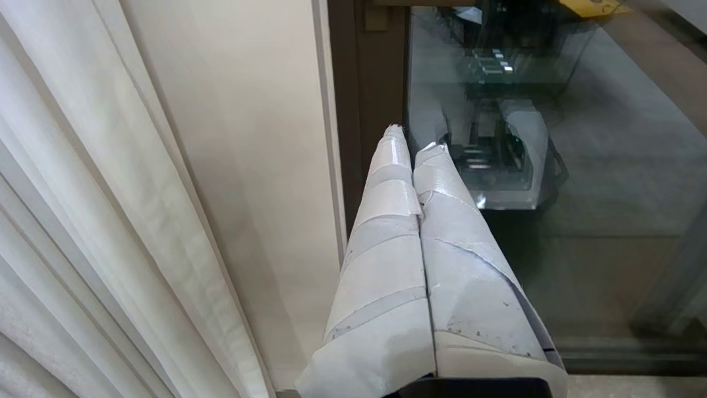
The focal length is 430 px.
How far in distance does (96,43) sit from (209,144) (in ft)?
0.65

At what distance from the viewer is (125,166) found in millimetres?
425

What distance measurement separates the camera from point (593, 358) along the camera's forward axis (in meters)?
1.10

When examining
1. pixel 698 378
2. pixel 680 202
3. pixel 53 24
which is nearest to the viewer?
pixel 53 24

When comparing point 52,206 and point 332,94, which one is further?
point 332,94

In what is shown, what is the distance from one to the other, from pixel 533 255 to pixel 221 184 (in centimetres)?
62.6

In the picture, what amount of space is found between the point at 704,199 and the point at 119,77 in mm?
924

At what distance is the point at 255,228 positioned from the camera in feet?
2.18

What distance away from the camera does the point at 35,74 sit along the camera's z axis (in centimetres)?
35.0

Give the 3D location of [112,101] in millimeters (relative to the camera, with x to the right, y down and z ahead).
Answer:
(-219, -89, 395)

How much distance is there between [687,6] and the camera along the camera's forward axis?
52.1cm

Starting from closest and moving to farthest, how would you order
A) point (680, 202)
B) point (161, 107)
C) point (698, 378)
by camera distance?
point (161, 107)
point (680, 202)
point (698, 378)

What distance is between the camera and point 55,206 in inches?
16.62

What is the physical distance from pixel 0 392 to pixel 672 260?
1.18 metres

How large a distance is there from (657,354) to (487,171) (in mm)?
844

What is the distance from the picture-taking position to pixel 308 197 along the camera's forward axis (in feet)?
2.04

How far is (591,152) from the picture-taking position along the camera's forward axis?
680 mm

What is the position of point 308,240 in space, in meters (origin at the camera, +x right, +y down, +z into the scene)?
(-0.070, 0.066, 0.683)

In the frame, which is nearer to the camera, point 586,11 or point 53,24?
point 53,24

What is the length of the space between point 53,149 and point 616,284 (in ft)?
3.37

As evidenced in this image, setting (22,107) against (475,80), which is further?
(475,80)

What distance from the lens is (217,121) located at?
1.755 ft

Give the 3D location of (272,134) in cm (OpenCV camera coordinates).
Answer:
(-10.2, -8.2, 54.8)
